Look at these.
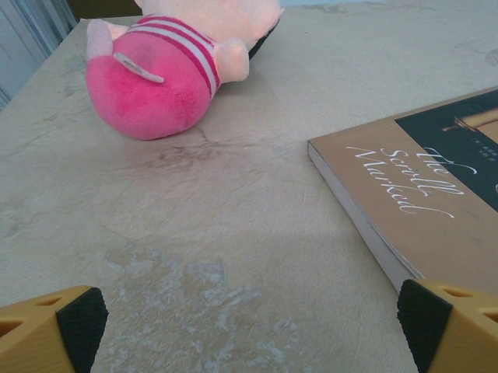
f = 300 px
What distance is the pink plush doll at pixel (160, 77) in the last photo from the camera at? 186 millimeters.
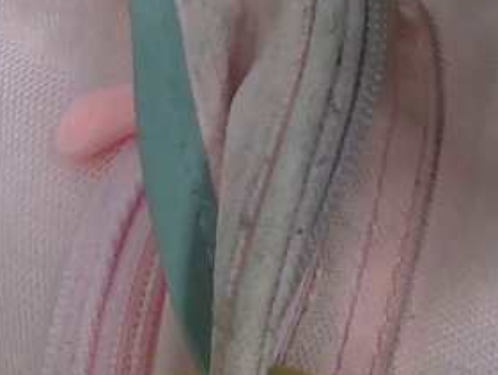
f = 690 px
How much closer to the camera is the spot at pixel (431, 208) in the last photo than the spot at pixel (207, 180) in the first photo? 104 millimeters.
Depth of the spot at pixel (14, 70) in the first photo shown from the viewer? 344 millimeters.
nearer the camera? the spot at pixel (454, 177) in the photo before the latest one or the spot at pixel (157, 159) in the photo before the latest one The spot at pixel (454, 177) in the photo before the latest one.
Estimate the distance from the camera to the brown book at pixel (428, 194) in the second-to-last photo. 167 millimeters.
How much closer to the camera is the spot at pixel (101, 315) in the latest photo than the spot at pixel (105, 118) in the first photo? 74 millimeters.
